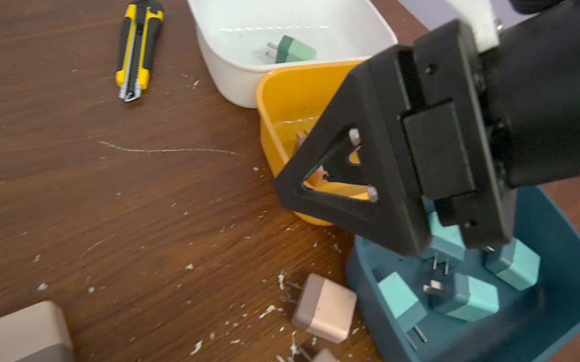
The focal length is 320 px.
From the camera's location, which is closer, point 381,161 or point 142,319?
point 381,161

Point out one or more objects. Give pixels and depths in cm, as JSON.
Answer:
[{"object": "table", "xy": [57, 192], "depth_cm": 30.2}]

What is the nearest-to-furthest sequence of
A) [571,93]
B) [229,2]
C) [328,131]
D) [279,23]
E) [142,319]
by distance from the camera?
[571,93]
[328,131]
[142,319]
[229,2]
[279,23]

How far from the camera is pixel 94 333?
246 mm

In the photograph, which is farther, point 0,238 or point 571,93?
point 0,238

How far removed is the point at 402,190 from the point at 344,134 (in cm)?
3.3

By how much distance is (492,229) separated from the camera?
0.309 feet

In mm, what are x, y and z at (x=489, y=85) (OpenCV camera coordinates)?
(68, -30, 106)

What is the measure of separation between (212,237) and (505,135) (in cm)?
25.3

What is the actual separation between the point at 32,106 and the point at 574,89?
42.5cm

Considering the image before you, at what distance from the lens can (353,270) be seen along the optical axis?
26.4 centimetres

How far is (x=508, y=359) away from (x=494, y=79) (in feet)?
0.824

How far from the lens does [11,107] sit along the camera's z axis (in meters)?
0.342

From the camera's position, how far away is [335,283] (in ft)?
0.886

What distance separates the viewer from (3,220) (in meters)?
0.281

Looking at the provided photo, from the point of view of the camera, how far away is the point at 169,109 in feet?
1.237

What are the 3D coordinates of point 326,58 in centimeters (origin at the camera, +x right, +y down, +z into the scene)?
(5.6, -16.6, 48.3)

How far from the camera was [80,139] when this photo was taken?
33.6 cm
